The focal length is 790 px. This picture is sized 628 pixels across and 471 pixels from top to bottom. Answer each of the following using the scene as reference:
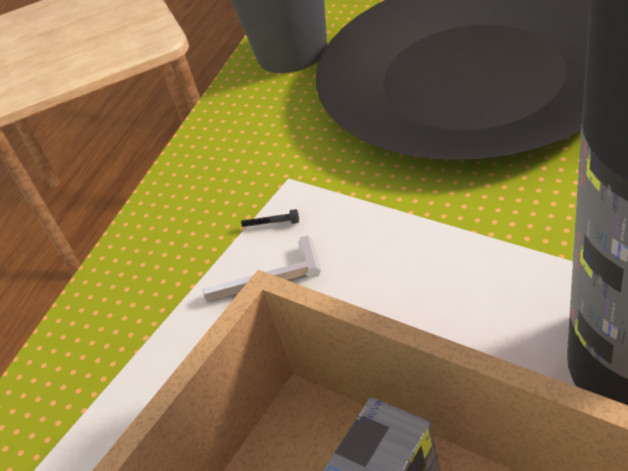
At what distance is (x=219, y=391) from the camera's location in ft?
1.242

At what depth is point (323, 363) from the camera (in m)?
0.406

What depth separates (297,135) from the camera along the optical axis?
0.592 metres

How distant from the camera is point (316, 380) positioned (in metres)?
0.425

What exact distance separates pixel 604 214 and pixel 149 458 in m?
0.217

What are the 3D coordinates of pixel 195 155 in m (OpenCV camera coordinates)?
(-0.089, -0.061, 0.598)

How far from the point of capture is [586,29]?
597mm

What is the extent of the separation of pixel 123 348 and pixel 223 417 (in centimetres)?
11.5

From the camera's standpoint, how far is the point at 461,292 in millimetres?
457

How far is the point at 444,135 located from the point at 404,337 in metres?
0.233

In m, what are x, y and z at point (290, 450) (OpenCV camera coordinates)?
(-0.012, 0.110, 0.403)

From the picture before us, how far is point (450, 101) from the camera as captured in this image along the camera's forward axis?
22.82 inches

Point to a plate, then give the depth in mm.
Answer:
(458,76), 600 mm

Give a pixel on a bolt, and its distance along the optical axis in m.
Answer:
[273, 219], 0.522 m

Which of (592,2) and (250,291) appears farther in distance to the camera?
(250,291)

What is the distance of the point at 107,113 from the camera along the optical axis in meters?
2.267

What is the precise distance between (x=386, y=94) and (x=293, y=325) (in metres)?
0.265

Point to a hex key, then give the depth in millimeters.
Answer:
(286, 272), 484 millimeters
